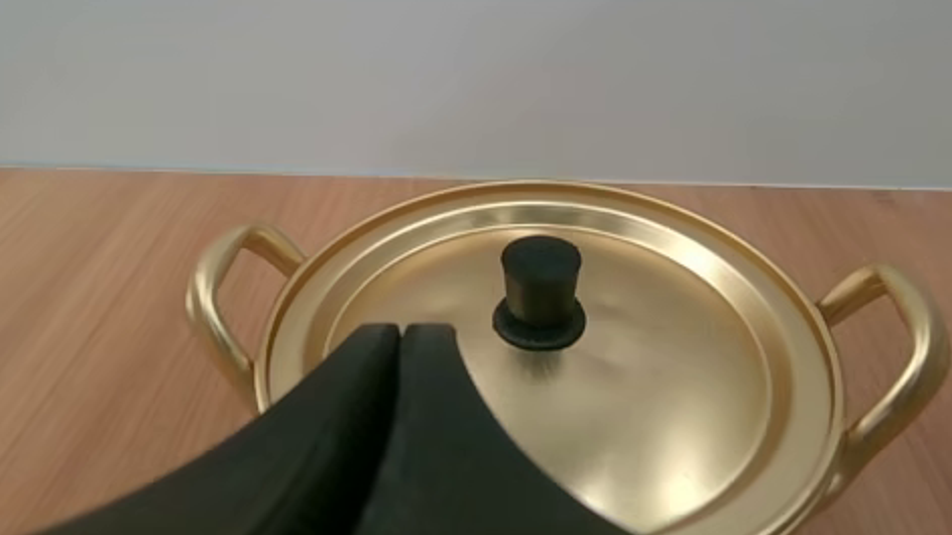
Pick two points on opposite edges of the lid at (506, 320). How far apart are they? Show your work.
Real span ≈ 16.1 cm
Opposite edges: (329, 246), (831, 456)
Span in the image = sqrt((831 - 329)^2 + (456 - 246)^2) = 544 px
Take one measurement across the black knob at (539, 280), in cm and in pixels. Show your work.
Real span ≈ 3.2 cm
Opposite edges: (539, 237), (539, 350)
Span in the image = 350 - 237 = 113 px
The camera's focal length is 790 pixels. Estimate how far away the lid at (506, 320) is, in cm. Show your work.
Depth = focal length * real span / span in the image = 790 * 16.1 / 544 = 23.4 cm
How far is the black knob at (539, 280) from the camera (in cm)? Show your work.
Depth = focal length * real span / span in the image = 790 * 3.2 / 113 = 22.4 cm
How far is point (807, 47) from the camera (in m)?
0.397
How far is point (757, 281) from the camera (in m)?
0.250
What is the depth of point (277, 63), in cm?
41.1
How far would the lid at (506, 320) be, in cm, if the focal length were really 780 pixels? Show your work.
Depth = focal length * real span / span in the image = 780 * 16.1 / 544 = 23.1 cm
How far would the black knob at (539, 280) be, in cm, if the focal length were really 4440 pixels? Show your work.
Depth = focal length * real span / span in the image = 4440 * 3.2 / 113 = 125.7 cm
